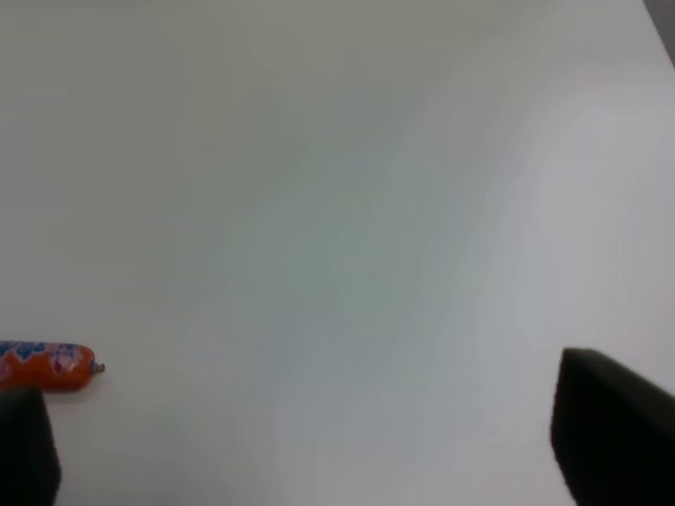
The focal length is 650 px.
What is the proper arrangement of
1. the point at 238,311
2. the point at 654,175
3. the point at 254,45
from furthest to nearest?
the point at 254,45, the point at 654,175, the point at 238,311

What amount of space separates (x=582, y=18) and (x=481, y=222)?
0.270m

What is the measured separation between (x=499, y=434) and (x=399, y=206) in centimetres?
17.8

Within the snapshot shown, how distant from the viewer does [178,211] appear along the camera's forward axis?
1.523 ft

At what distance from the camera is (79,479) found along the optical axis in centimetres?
35.7

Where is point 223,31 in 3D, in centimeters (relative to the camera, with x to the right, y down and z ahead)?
(-10.8, -21.0, 58.3)

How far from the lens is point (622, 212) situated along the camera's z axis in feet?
1.545

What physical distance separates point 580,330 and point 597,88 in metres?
0.240

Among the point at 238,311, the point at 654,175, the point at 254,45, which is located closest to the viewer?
the point at 238,311

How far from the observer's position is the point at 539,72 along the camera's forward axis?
0.557 m

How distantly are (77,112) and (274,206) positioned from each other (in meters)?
0.187

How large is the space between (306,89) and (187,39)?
0.123 metres

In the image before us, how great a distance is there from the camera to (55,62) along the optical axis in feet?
1.813

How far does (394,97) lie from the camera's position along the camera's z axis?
0.537 m

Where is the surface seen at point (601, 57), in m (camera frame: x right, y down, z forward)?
(0.225, -0.182, 0.570)

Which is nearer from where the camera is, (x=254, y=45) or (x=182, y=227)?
(x=182, y=227)

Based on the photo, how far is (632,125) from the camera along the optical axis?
522mm

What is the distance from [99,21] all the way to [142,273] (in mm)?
284

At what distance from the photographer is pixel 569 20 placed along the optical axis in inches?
23.60

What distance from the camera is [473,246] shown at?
0.451 meters

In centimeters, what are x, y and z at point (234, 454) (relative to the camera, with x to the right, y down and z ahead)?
(-6.1, 10.6, 36.5)

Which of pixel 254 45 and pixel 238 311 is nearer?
pixel 238 311
